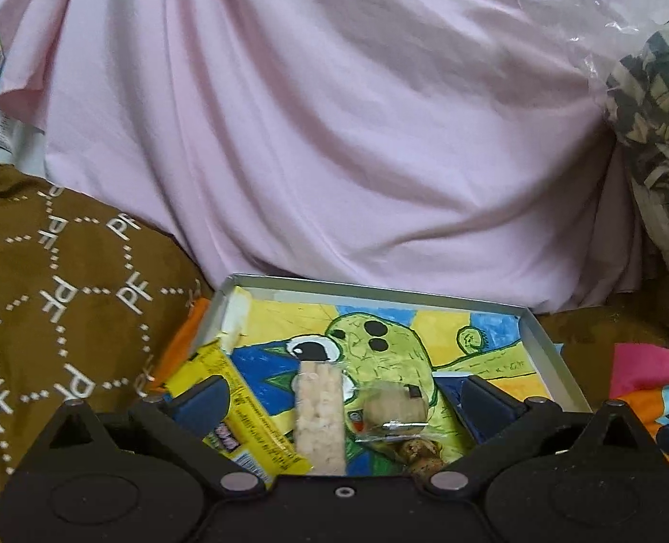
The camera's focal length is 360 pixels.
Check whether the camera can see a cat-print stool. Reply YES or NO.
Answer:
NO.
Point (x=275, y=38) from point (x=49, y=195), distance in centimeters?
Answer:
It comes to 28.5 cm.
Need depth of the tray at (x=552, y=363) from the camera. Report lengths in centimeters.
Answer:
32.1 cm from the camera.
Tell me how far into the scene point (x=584, y=513) sits, measured from the camera. Report lengths in centimeters.
Answer:
That's 3.9 cm.
